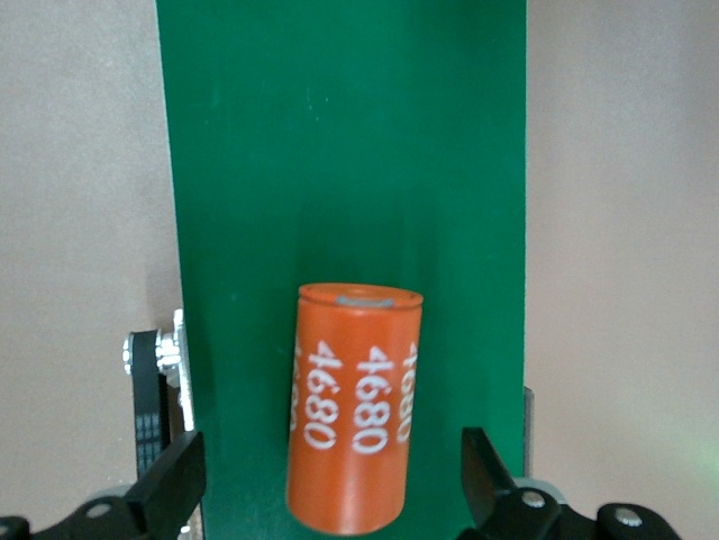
what's the in-plane offset to the orange cylinder from the tool tip's line

0.3 in right; 0.7 in up

What is the distance between the camera and the orange cylinder?

5.7 in

